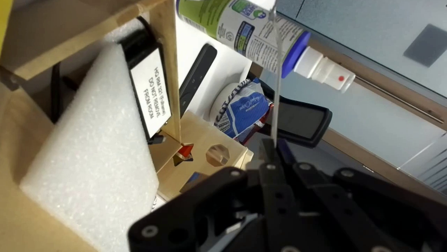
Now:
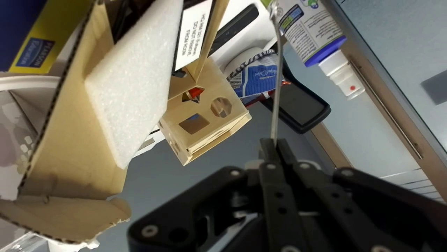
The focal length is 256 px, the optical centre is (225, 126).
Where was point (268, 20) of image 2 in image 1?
[231, 53]
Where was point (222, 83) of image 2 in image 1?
[210, 131]
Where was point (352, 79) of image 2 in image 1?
[336, 70]
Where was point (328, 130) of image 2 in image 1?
[338, 132]
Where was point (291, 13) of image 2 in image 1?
[241, 33]
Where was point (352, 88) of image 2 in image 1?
[340, 79]
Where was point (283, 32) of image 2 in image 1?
[243, 54]
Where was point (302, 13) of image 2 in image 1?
[252, 27]
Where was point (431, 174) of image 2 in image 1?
out of view
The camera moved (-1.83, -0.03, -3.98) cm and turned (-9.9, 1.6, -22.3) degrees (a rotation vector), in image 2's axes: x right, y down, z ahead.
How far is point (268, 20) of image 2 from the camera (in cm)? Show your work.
Same point in image 1: (231, 53)
Lens distortion: small
Without the rotation = (231, 53) rotated by (9.9, -1.6, 22.3) degrees = (262, 11)
Disparity in y = 11 − 20 = -9 px, too small to triangulate
Depth ≈ 49.6 cm
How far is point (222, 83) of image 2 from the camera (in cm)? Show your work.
Same point in image 1: (210, 131)
Lens distortion: small
Without the rotation = (210, 131) rotated by (9.9, -1.6, 22.3) degrees = (211, 80)
Disparity in x = 211 − 222 = -11 px
Pixels from centre = 211 − 225 = -14 px
Depth = (focal length × move right − pixels from centre × move ahead) / disparity = (256 × (-1.83) − (-14) × (-3.98)) / (-11) = (-468.48 − 55.72) / (-11) = -524.2 / (-11) = 47.7 cm
